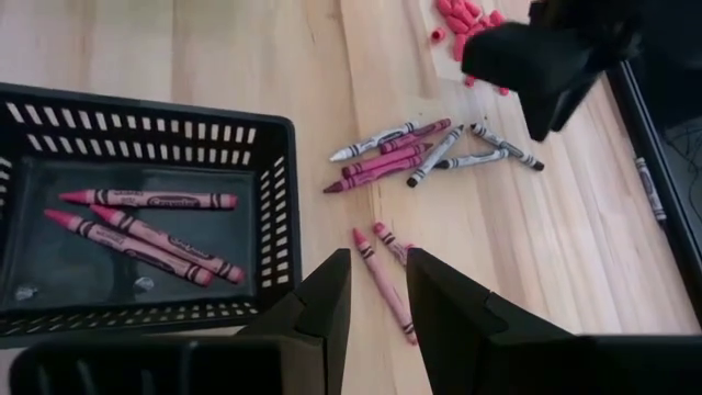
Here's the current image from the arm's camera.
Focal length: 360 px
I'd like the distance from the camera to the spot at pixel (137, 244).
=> 0.197 meters
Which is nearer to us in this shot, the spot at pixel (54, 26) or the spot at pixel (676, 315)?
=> The spot at pixel (54, 26)
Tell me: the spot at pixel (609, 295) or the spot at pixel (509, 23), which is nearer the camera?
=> The spot at pixel (509, 23)
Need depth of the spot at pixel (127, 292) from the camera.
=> 0.194 meters
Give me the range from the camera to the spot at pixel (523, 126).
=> 0.374 meters
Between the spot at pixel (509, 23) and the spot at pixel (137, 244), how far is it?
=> 0.267 meters
